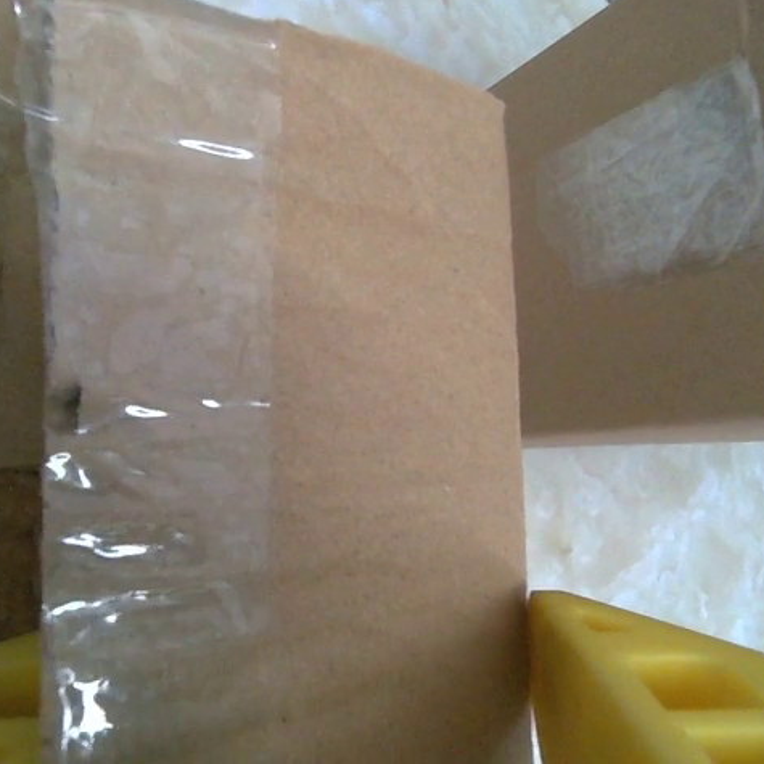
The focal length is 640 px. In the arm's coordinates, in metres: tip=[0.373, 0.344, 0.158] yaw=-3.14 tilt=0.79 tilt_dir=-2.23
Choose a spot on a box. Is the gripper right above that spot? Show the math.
Box: pixel (724, 336)
Where the gripper would land: (355, 623)
Error right in the picture ~ 0.110 m
Error up in the picture ~ 0.056 m
Picture right, in the arm's axes = (cos(yaw), sin(yaw)) = (cos(-3.14), sin(-3.14)) = (-1.000, -0.002)
Picture up, in the arm's axes = (-sin(yaw), cos(yaw)) = (0.002, -1.000)
Move = error right * picture right + error up * picture up = 0.110 * (-1.000, -0.002) + 0.056 * (0.002, -1.000) = (-0.110, -0.056) m
Goal = tip + move = (0.373, 0.344) + (-0.110, -0.056) = (0.263, 0.288) m
Distance to move = sqrt((-0.110)**2 + (-0.056)**2) = 0.123 m
Lined up (within 0.02 m)? 0.123 >= 0.02, so no
